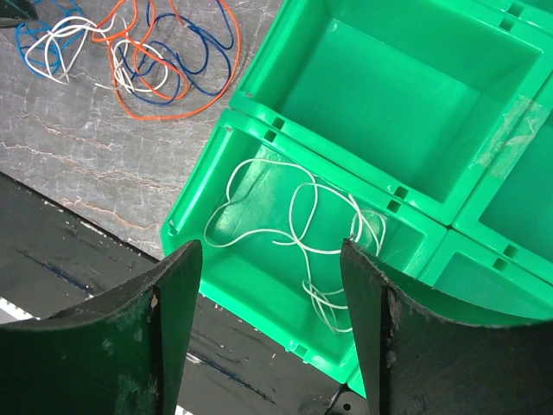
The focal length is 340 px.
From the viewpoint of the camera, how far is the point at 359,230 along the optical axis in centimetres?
27.7

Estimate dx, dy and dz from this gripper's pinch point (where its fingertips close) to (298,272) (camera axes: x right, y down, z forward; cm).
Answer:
(2.3, 3.8, 14.5)

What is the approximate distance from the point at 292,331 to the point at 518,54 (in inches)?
8.67

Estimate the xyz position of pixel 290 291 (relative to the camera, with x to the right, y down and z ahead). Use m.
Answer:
(0.013, 0.071, 0.288)

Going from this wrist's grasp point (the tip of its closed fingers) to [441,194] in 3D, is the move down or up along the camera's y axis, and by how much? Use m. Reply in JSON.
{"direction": "up", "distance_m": 0.027}

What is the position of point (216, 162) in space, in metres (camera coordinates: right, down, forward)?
(-0.045, -0.035, 0.260)

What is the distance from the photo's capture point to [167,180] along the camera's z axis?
0.316 meters

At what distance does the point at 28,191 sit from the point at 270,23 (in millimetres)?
292

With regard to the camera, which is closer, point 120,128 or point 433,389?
point 433,389

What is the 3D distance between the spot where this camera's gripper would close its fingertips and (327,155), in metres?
0.088

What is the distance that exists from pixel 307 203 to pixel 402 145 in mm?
91

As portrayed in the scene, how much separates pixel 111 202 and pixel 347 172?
0.237 metres

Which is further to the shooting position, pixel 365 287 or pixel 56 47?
pixel 56 47

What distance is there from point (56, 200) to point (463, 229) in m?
0.361

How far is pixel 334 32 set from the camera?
0.280 m

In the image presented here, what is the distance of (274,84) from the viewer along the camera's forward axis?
10.46 inches

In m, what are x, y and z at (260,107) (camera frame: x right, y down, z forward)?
(-0.009, -0.065, 0.220)

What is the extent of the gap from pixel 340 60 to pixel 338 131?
0.193ft

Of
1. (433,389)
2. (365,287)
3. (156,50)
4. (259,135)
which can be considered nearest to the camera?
(433,389)

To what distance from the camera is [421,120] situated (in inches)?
10.74

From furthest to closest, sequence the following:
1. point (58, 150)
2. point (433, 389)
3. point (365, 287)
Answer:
point (58, 150) > point (365, 287) > point (433, 389)

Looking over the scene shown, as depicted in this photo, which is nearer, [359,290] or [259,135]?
[359,290]

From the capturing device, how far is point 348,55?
0.280 meters

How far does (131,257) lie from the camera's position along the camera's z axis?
12.80 inches

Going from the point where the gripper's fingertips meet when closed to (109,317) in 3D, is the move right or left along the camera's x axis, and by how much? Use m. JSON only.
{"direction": "left", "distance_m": 0.033}

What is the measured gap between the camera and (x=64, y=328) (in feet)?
0.190

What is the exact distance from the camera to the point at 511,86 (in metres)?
0.201
